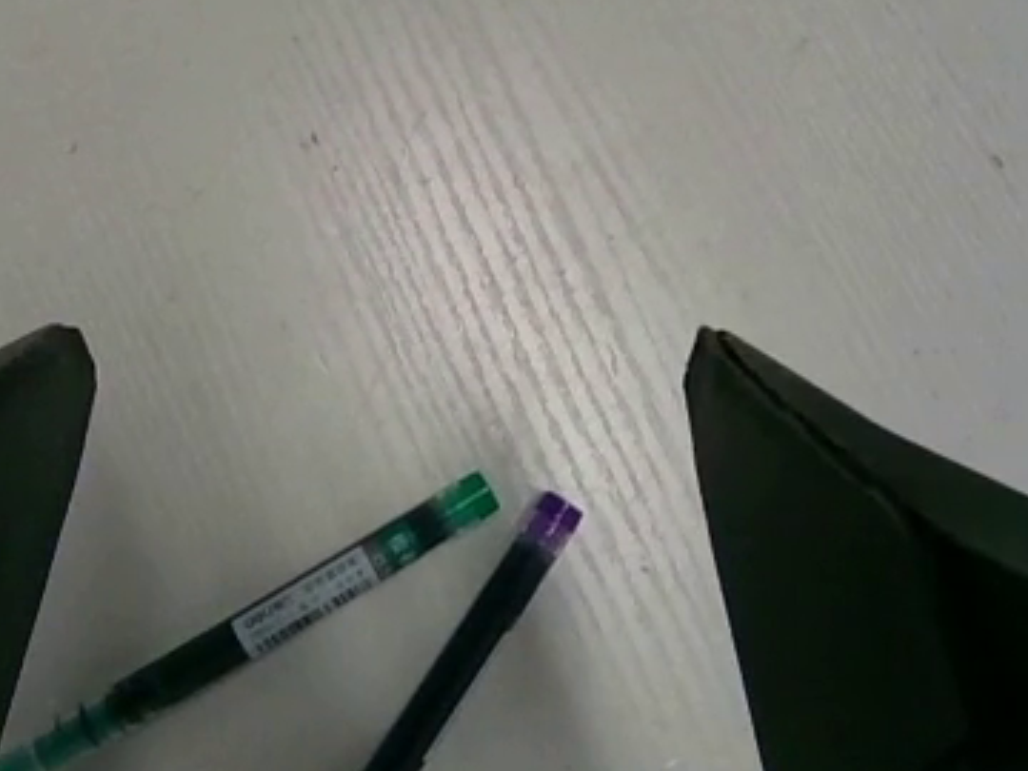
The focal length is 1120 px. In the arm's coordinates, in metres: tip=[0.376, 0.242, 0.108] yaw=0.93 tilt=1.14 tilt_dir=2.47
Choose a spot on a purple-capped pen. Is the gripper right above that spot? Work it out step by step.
Purple-capped pen: pixel (552, 518)
Spot straight below the gripper: (379, 419)
Error right in the picture: about 0.036 m
Error up in the picture: about -0.020 m
Picture right, in the arm's axes = (cos(yaw), sin(yaw)) = (cos(0.93), sin(0.93)) = (0.598, 0.802)
Picture up, in the arm's axes = (-sin(yaw), cos(yaw)) = (-0.802, 0.598)
Move = error right * picture right + error up * picture up = 0.036 * (0.598, 0.802) + (-0.020) * (-0.802, 0.598) = (0.038, 0.017) m
Target = tip + move = (0.376, 0.242) + (0.038, 0.017) = (0.414, 0.259) m
Distance to move = sqrt(0.038^2 + 0.017^2) = 0.042 m
Lined up (within 0.02 m)? 0.042 >= 0.02, so no
